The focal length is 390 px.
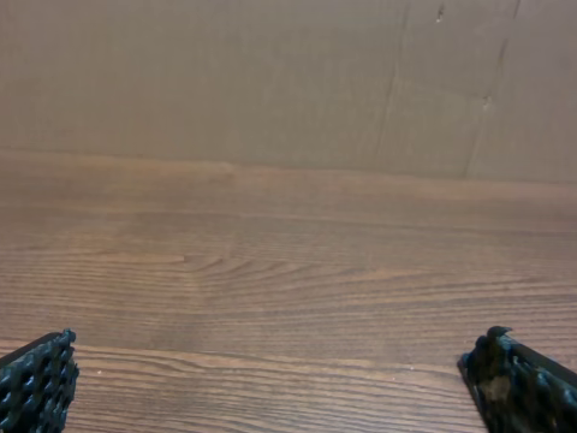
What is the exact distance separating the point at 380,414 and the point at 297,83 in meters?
0.446

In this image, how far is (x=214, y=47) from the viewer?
541 mm

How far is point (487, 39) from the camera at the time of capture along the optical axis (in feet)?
1.807

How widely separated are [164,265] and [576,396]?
0.356 m

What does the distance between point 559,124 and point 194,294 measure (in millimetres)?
593

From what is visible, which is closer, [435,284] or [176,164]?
[435,284]

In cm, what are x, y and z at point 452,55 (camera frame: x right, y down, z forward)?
(22.8, -22.4, 55.9)

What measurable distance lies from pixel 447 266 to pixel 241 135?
1.139ft

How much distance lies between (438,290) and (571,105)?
0.412 metres

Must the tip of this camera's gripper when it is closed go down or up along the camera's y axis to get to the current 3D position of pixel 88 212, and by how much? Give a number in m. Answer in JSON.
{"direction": "up", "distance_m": 0.039}

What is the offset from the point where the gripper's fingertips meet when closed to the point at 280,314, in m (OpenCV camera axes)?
(0.000, 0.051, 0.246)

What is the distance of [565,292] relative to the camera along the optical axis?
1.328 ft

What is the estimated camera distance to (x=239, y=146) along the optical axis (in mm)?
608

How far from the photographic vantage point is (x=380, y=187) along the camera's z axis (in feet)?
1.907

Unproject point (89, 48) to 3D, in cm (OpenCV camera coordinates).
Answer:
(-28.3, -23.8, 53.3)

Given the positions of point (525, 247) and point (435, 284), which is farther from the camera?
point (525, 247)

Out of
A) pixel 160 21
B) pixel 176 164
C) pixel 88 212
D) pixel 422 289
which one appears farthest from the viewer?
pixel 176 164

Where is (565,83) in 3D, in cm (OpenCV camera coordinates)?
(39.5, -19.0, 58.2)

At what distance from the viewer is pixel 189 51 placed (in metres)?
0.541

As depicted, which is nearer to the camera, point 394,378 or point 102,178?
point 394,378

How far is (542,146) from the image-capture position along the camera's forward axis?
62.4 cm

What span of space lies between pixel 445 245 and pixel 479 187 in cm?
20.0

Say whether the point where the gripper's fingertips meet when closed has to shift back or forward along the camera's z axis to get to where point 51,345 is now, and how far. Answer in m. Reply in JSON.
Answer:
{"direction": "back", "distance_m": 0.017}

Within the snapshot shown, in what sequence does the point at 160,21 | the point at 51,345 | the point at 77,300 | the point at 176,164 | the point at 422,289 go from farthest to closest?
the point at 176,164, the point at 160,21, the point at 422,289, the point at 77,300, the point at 51,345

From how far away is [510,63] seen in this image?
56.6 cm

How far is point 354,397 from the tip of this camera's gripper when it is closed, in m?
0.213

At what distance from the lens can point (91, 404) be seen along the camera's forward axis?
0.821 feet
